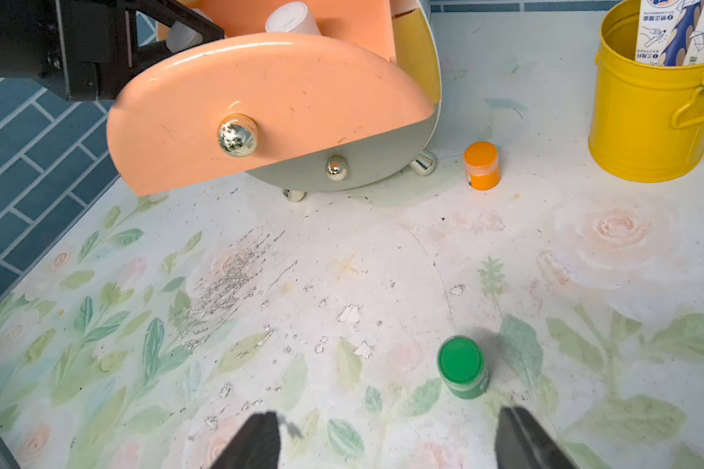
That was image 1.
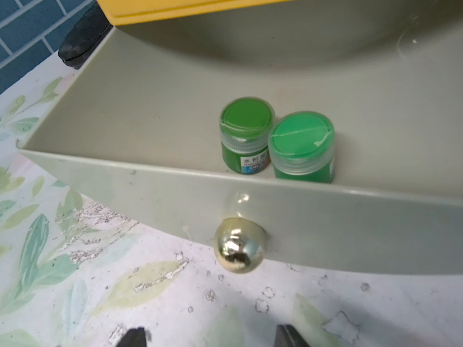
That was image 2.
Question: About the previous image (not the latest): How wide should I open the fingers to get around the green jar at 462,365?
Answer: 33 mm.

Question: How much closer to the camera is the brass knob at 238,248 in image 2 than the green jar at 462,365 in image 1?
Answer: 186 mm.

